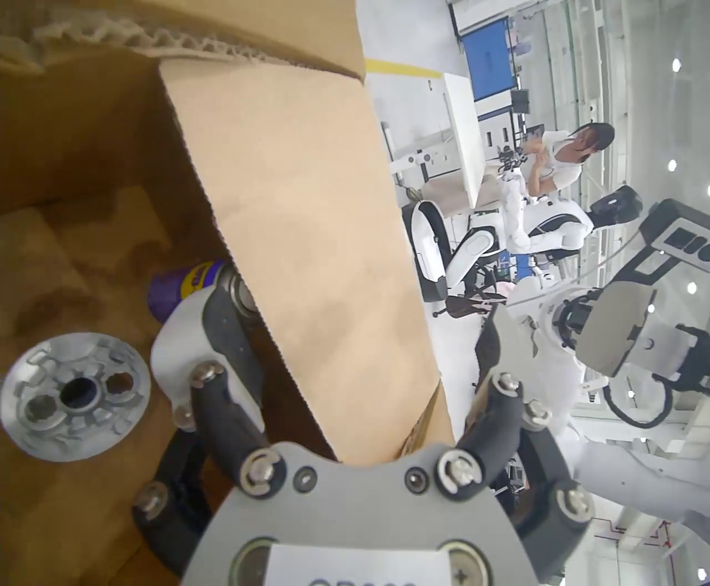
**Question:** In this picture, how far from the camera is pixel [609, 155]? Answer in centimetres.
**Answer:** 564.9 cm

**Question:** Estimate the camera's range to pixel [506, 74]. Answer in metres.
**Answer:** 5.333 m

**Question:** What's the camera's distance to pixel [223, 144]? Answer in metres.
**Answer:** 0.095 m

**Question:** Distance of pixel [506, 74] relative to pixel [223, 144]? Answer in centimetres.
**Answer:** 765.4 cm

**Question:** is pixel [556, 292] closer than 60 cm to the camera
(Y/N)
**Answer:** Y

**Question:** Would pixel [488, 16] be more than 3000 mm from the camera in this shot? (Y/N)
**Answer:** Y

